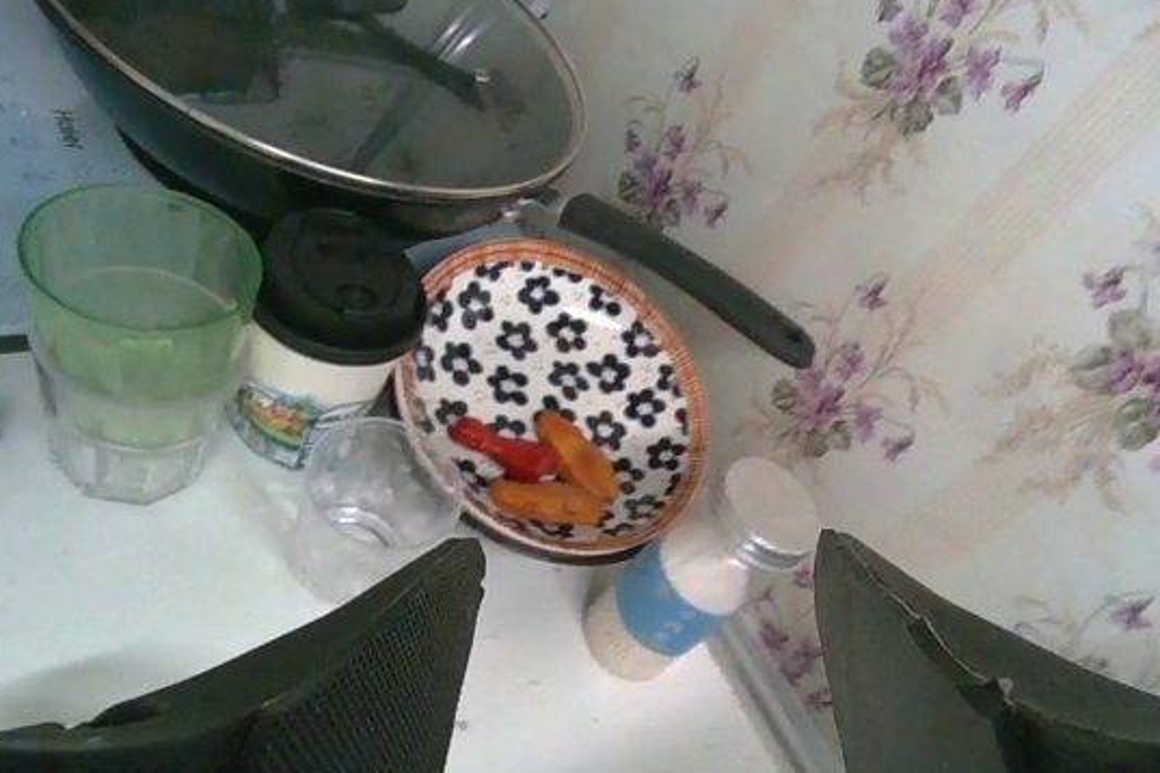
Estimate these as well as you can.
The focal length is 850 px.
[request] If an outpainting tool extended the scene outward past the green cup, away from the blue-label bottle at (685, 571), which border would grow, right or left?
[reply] Left
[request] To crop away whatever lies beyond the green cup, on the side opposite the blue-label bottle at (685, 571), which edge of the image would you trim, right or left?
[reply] Left
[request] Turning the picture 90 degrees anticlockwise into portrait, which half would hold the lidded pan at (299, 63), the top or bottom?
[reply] Bottom
